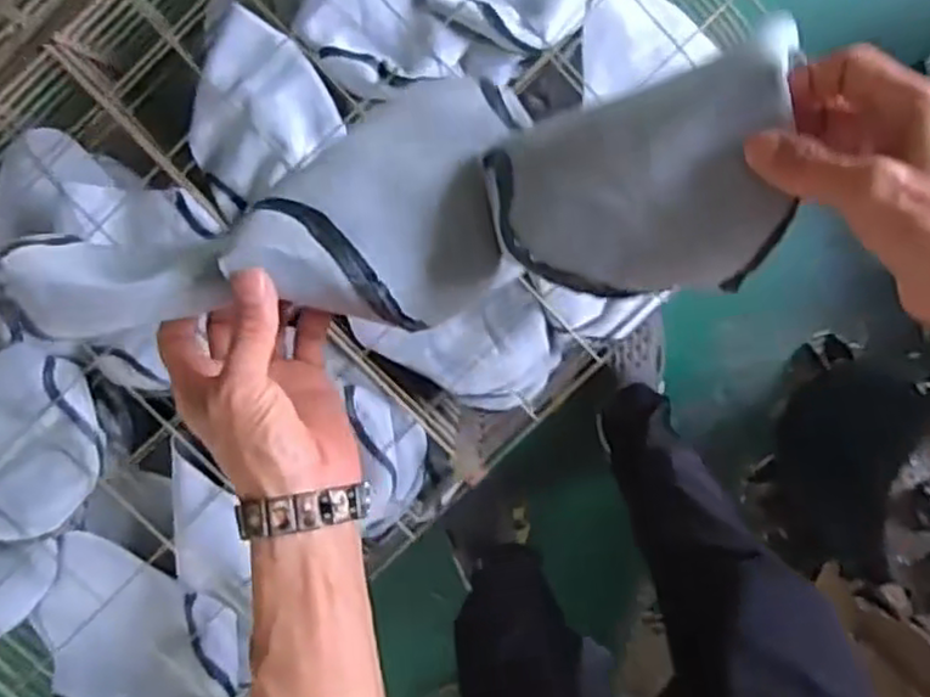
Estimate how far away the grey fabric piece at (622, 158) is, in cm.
41.5
